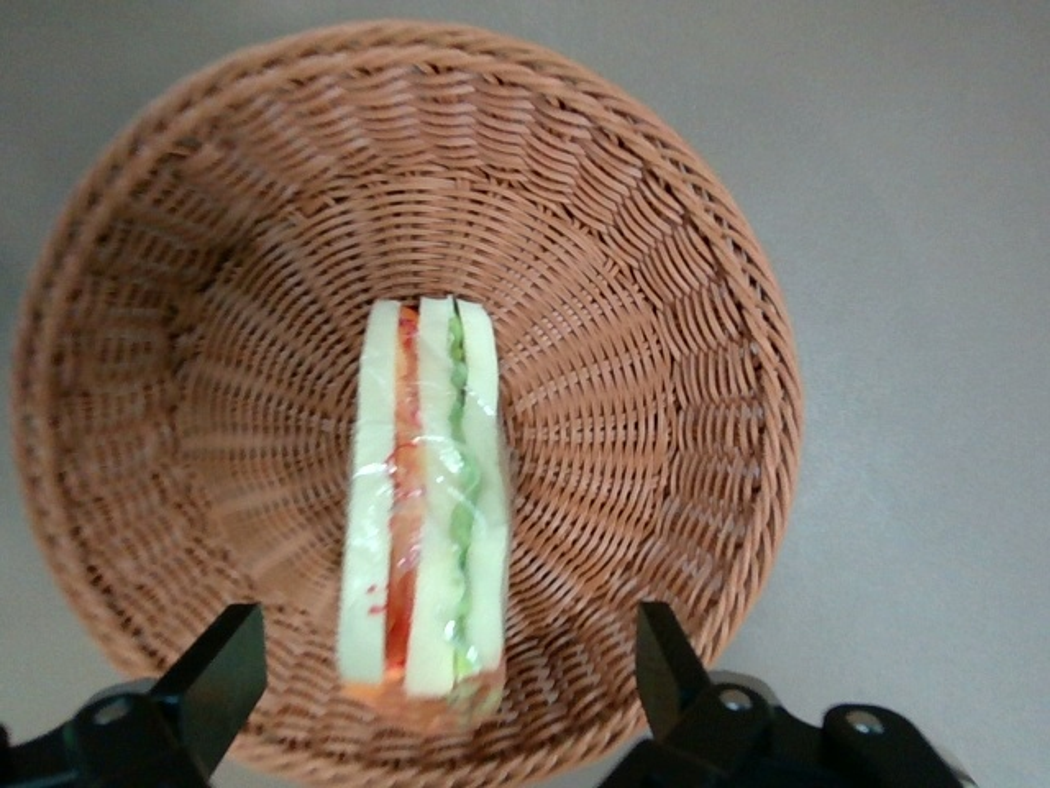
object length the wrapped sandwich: 15.0 centimeters
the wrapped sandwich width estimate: 4.8 centimeters
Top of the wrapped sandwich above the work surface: 13.0 centimeters
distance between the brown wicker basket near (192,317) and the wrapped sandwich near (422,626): 18.0 centimeters
